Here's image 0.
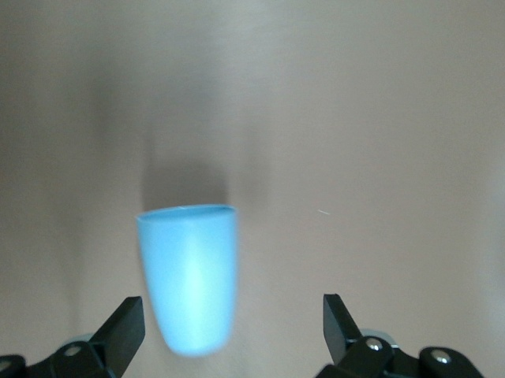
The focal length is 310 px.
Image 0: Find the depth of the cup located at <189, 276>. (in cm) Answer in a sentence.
It's roughly 20.3 centimetres from the lens.

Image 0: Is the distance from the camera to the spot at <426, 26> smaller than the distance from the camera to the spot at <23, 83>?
No.

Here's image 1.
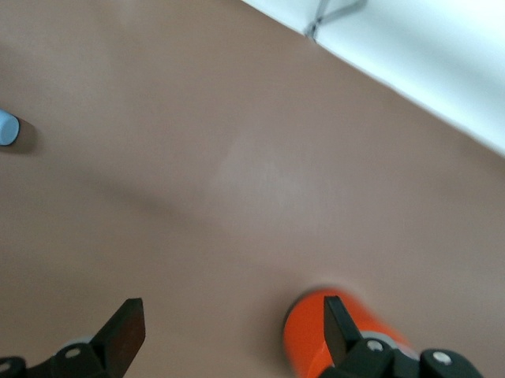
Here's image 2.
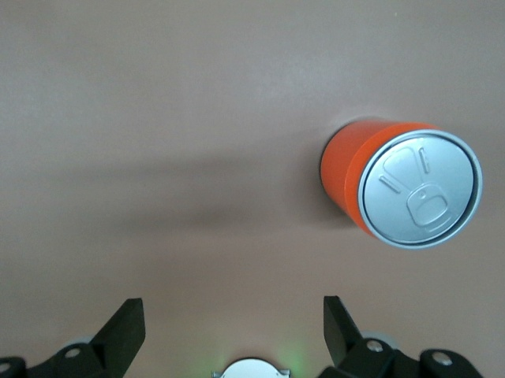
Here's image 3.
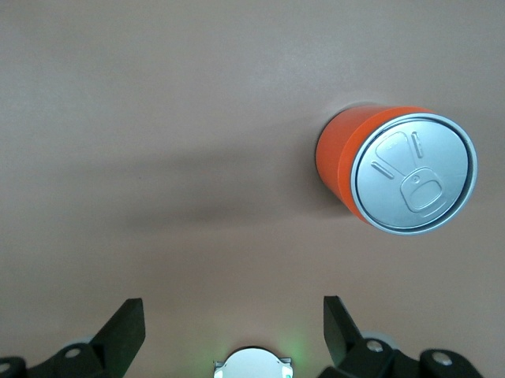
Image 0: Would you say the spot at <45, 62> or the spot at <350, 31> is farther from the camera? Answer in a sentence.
I'd go with the spot at <350, 31>.

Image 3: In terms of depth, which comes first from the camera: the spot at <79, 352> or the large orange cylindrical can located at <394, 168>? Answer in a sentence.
Pretty sure it's the spot at <79, 352>.

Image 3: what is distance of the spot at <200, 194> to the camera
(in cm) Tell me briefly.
Roughly 62.5 centimetres from the viewpoint.

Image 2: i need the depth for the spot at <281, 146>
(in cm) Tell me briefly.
Maybe 59.6 centimetres.

